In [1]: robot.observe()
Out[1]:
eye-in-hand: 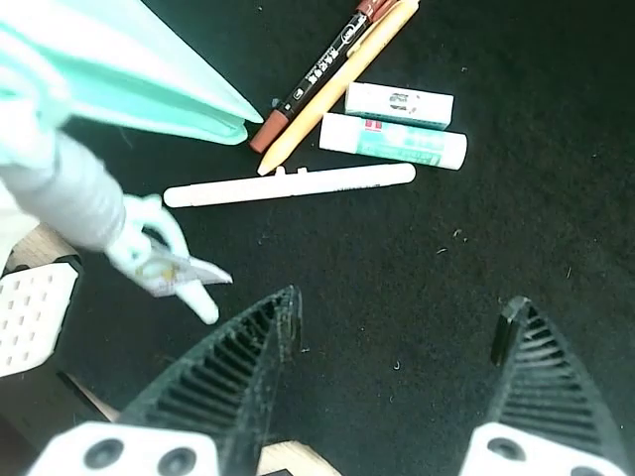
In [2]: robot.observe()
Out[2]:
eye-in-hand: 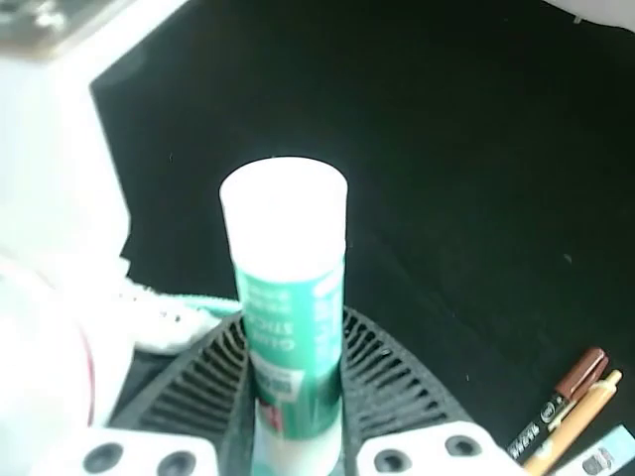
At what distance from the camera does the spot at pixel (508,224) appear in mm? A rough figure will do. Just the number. 350
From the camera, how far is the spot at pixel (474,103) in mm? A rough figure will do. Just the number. 405
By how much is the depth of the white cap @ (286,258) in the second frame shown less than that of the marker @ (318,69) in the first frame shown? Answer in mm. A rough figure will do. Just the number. 189
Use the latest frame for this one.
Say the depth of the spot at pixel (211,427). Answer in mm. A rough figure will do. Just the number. 86
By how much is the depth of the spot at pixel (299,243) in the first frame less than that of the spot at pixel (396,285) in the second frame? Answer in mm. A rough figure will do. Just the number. 73
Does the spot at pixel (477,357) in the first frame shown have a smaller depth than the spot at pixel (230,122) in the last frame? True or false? True.
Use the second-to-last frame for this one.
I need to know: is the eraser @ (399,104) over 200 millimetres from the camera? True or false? True.
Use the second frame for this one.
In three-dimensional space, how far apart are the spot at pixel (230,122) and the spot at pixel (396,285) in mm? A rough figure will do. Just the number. 223
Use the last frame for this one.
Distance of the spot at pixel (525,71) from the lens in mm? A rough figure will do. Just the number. 412
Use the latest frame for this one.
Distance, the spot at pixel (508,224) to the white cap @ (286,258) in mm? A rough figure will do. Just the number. 301
